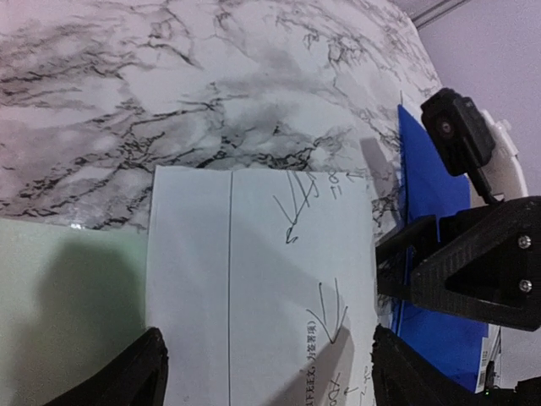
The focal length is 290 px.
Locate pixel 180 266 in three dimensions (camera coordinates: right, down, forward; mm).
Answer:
(-35, 27, 108)

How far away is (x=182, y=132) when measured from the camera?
12.5cm

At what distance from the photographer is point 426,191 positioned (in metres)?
0.253

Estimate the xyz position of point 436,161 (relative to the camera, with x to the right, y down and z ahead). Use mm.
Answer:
(193, -43, 290)

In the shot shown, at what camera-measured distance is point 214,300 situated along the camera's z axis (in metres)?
0.110

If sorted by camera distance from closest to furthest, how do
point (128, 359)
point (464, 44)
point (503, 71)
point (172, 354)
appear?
1. point (128, 359)
2. point (172, 354)
3. point (503, 71)
4. point (464, 44)

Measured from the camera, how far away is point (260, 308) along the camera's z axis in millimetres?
118

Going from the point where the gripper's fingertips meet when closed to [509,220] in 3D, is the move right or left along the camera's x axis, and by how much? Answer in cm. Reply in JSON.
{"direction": "right", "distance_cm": 10.8}

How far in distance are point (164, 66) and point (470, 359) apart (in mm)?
374

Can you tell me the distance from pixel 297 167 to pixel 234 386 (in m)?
0.117

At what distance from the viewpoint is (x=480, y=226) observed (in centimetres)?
10.5

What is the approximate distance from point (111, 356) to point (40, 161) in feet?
0.255

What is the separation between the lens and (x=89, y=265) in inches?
3.51

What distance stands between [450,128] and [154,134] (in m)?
0.169

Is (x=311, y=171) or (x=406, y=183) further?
(x=406, y=183)

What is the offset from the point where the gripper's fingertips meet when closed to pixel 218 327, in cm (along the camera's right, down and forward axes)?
(-2.0, 0.0, 1.5)

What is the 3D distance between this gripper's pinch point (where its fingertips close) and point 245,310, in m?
0.025

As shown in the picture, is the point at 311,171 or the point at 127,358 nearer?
the point at 127,358

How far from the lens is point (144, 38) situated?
0.401 ft

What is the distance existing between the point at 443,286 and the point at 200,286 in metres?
0.100

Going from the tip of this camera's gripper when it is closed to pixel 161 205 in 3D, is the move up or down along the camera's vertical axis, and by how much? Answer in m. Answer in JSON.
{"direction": "up", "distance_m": 0.050}

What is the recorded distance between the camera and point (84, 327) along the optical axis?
3.23 inches

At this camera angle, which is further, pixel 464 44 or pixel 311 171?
pixel 464 44

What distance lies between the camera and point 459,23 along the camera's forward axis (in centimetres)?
45.2

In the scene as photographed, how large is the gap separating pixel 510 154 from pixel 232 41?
0.611 ft

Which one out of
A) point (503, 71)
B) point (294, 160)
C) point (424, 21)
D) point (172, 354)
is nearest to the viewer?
point (172, 354)

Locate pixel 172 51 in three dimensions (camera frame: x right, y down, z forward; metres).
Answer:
(-0.050, -0.076, 0.131)
